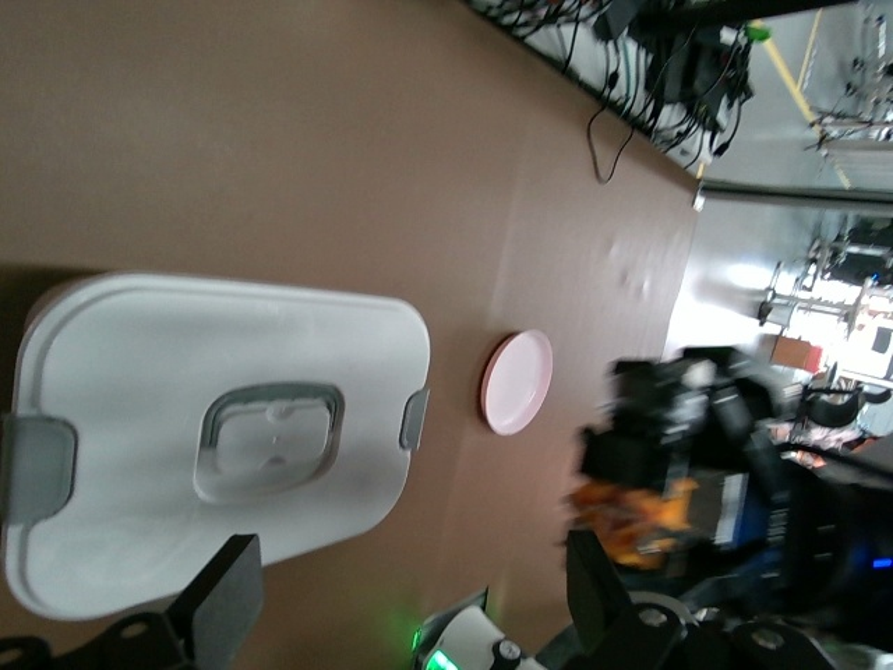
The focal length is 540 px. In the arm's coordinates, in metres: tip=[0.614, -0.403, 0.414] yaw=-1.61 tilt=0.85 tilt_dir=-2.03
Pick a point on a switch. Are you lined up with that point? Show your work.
Switch: pixel (634, 510)
Spot straight below the gripper: (129, 330)
Gap right in the picture: about 0.120 m
Gap up in the picture: about -0.052 m
Picture right, in the arm's axes = (cos(yaw), sin(yaw)) = (cos(-1.61), sin(-1.61)) = (-0.039, -0.999)
Picture up, in the arm's axes = (-sin(yaw), cos(yaw)) = (0.999, -0.039)
Move = gap right * picture right + gap up * picture up = 0.120 * (-0.039, -0.999) + (-0.052) * (0.999, -0.039) = (-0.057, -0.118) m
Goal = tip + move = (0.614, -0.403) + (-0.057, -0.118) = (0.557, -0.521) m
Distance to move = sqrt((-0.057)^2 + (-0.118)^2) = 0.131 m
Lined up (within 0.02 m)? 0.131 >= 0.02, so no
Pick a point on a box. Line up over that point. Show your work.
Box: pixel (141, 335)
Spot straight below the gripper: (129, 330)
Gap right in the picture: about 0.006 m
Gap up in the picture: about -0.005 m
Picture right, in the arm's axes = (cos(yaw), sin(yaw)) = (cos(-1.61), sin(-1.61)) = (-0.039, -0.999)
Picture up, in the arm's axes = (-sin(yaw), cos(yaw)) = (0.999, -0.039)
Move = gap right * picture right + gap up * picture up = 0.006 * (-0.039, -0.999) + (-0.005) * (0.999, -0.039) = (-0.005, -0.006) m
Goal = tip + move = (0.614, -0.403) + (-0.005, -0.006) = (0.609, -0.409) m
Distance to move = sqrt((-0.005)^2 + (-0.006)^2) = 0.008 m
Lined up already (within 0.02 m)? 0.008 < 0.02, so yes
